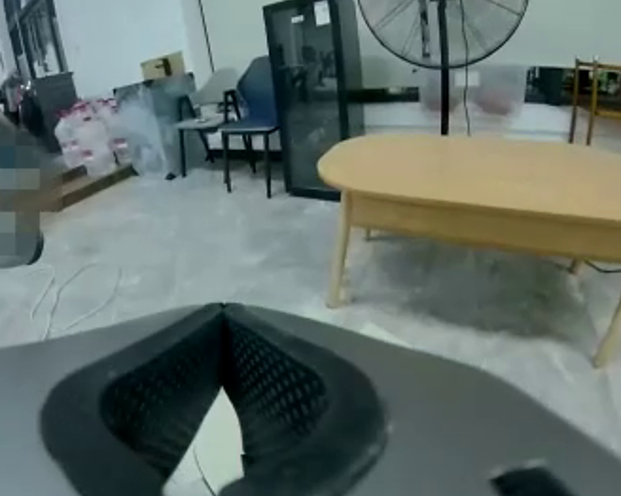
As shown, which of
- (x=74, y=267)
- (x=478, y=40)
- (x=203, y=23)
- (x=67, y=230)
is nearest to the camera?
(x=478, y=40)

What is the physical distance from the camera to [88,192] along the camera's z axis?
1824 mm

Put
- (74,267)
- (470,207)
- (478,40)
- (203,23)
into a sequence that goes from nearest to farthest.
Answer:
(470,207) < (478,40) < (74,267) < (203,23)

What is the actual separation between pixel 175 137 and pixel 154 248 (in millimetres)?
1117

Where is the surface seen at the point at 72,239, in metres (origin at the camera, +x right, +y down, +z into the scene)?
(-1.366, 0.027, 1.325)

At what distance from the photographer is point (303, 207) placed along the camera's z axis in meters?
1.57

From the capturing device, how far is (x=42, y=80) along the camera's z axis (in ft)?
5.68

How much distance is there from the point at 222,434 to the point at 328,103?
4.423 ft

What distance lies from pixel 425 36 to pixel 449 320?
116.0cm

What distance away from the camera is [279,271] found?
1156 millimetres

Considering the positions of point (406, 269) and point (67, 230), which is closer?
point (406, 269)

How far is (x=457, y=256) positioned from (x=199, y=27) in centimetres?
247.5

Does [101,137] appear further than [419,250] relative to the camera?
Yes

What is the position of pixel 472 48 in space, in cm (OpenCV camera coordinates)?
(75.7, -78.7, 102.4)

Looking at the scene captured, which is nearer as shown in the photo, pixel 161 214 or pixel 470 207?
pixel 470 207

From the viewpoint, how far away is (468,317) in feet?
3.08

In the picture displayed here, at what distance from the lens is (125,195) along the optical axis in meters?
1.80

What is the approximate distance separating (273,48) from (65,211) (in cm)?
190.1

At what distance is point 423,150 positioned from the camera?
882 mm

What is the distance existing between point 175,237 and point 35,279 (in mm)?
761

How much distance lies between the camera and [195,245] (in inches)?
51.38

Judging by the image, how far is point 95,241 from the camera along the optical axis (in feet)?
4.31

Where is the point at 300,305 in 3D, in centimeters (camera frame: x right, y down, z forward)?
(-3.2, 19.7, 101.5)
